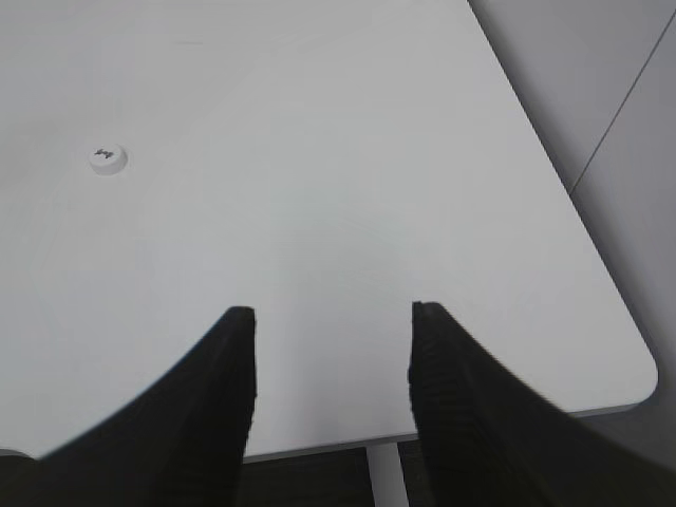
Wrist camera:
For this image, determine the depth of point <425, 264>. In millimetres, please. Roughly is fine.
around 393 mm
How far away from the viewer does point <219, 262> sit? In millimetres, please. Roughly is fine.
around 391 mm
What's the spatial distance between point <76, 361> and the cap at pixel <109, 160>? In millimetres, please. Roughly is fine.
around 179 mm
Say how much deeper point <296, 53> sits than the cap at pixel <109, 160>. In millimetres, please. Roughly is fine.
around 107 mm
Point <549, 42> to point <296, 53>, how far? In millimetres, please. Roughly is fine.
around 250 mm
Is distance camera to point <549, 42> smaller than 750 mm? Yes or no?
yes
